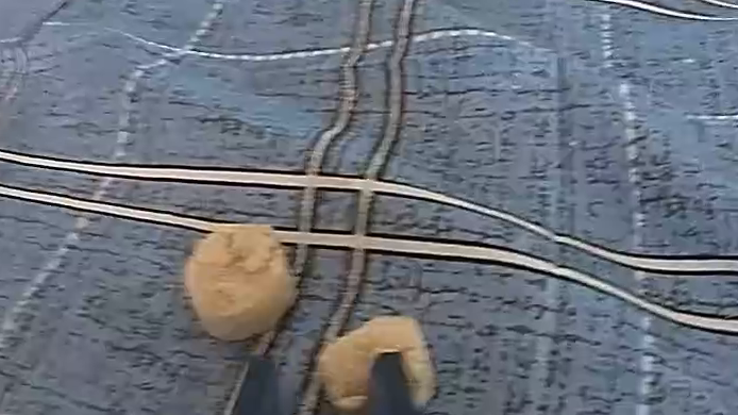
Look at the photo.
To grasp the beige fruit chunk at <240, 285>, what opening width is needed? 2.4 cm
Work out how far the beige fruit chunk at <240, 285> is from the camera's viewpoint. 14.7 cm
